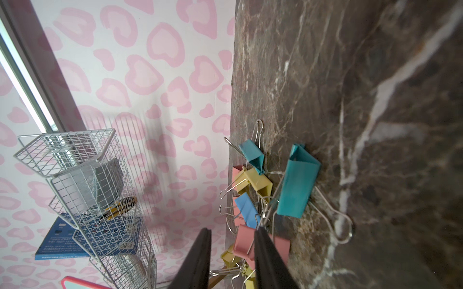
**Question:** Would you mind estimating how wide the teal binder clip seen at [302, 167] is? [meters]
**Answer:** 0.021

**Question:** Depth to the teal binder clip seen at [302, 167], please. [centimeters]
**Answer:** 10.9

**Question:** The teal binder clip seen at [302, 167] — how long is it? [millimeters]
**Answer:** 50

